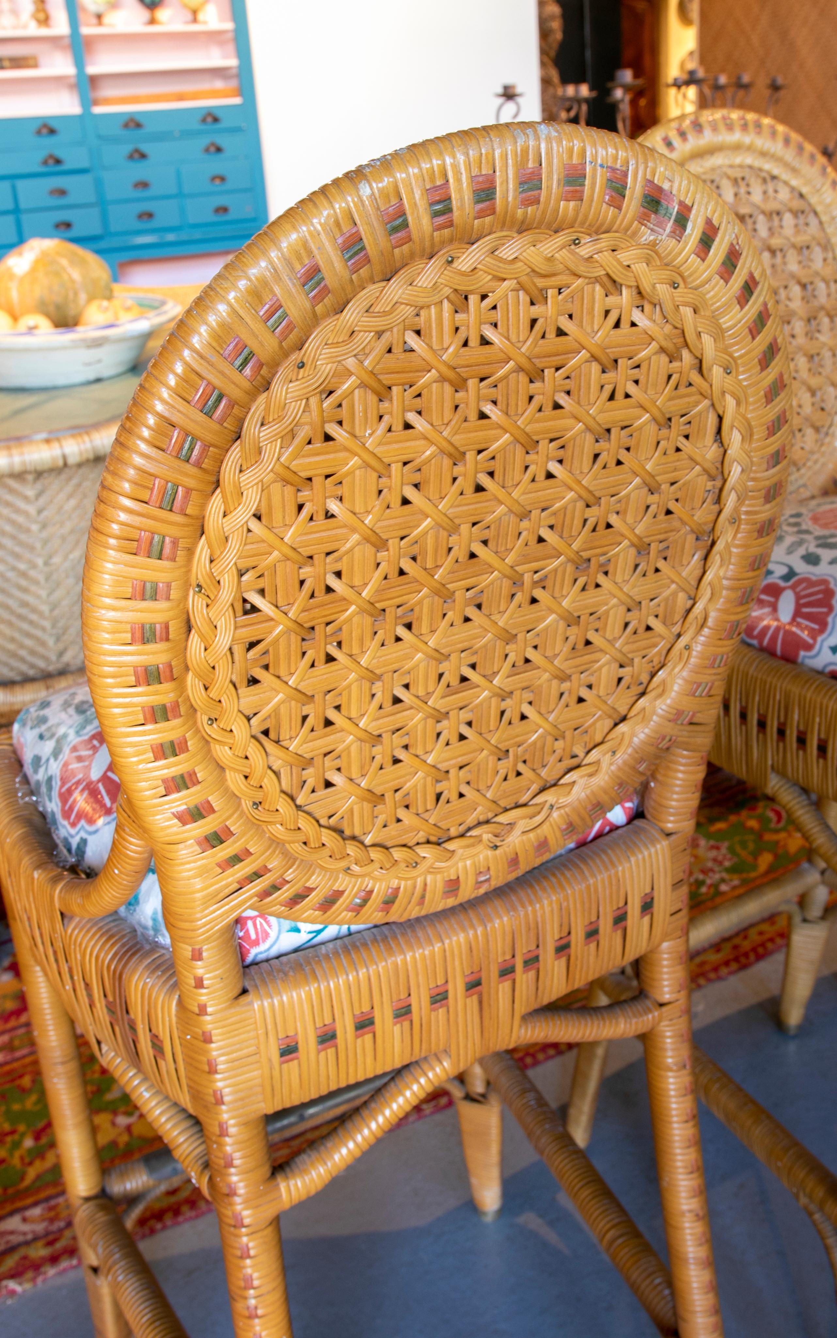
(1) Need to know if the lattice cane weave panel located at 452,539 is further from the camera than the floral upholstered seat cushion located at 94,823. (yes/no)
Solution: no
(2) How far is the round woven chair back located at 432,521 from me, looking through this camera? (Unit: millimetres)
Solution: About 939 millimetres.
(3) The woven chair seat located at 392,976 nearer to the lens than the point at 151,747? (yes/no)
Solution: no
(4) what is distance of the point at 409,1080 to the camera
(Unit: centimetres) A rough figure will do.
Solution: The depth is 117 centimetres.
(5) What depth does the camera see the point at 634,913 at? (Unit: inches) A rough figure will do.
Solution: Depth: 48 inches.
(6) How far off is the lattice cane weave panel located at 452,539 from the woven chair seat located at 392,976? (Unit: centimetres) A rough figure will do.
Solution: My estimate is 32 centimetres.
